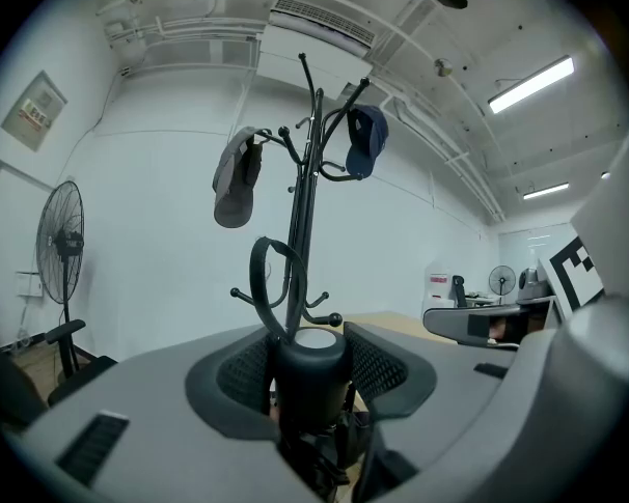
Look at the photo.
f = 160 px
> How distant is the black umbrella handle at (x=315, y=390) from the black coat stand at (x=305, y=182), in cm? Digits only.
37.6
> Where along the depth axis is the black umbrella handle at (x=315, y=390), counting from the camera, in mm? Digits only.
83
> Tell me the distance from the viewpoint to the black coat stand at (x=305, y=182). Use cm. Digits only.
35.6
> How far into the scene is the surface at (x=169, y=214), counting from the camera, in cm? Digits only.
90.0
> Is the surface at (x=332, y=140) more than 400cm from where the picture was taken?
no
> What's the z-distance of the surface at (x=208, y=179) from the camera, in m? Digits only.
1.020
